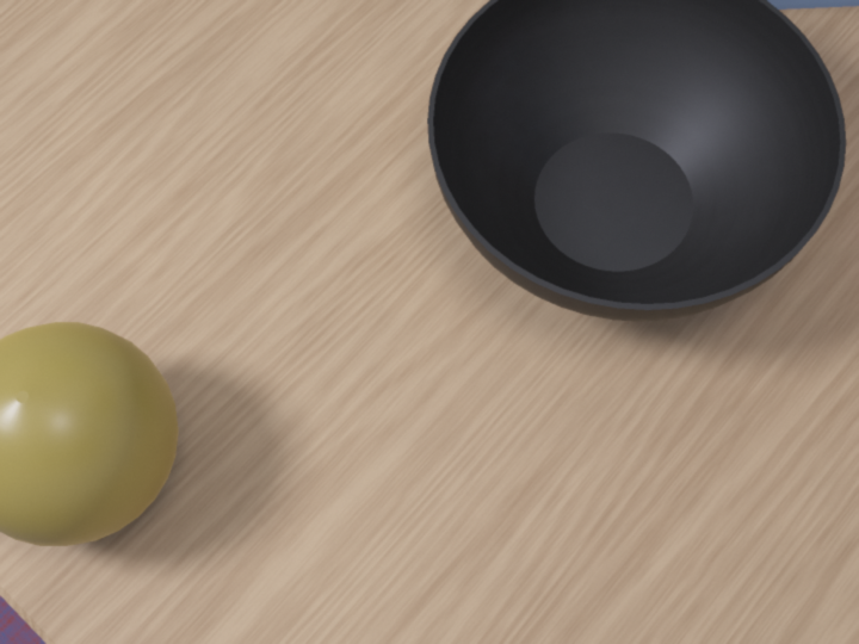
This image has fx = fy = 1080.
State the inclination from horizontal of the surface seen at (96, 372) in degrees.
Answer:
36°
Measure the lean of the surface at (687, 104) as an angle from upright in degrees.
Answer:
48°
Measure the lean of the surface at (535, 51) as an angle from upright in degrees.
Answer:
34°
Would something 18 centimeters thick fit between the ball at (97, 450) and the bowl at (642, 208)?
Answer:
no
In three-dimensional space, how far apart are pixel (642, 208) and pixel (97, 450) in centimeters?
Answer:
17 centimeters
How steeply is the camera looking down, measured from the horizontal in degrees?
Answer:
67°
